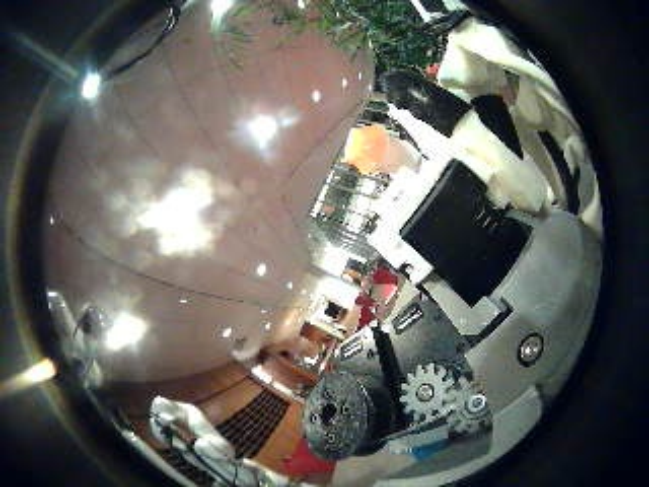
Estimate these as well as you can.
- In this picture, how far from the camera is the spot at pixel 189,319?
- Maybe 76.0 in.
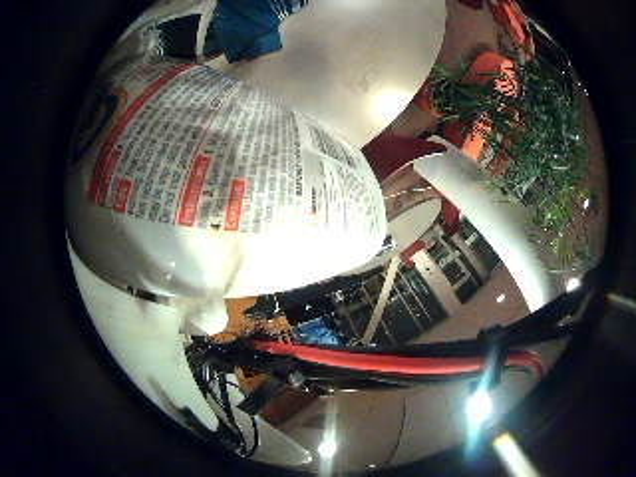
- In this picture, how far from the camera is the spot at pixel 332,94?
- Maybe 9.5 in.
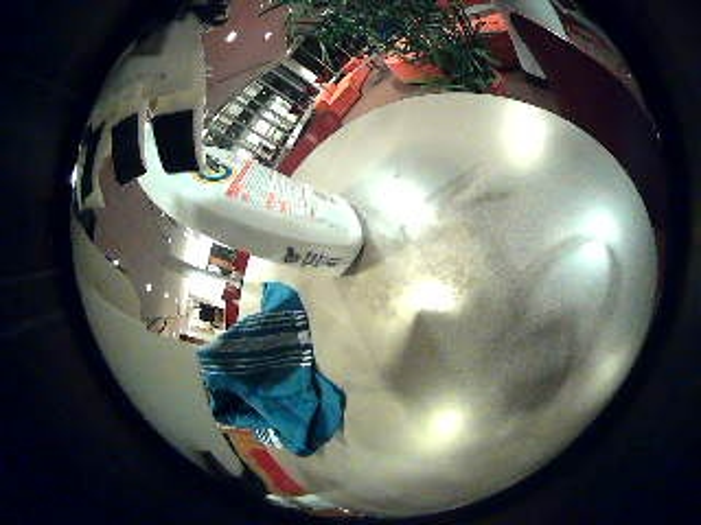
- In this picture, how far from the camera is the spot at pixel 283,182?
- Maybe 4.8 in.
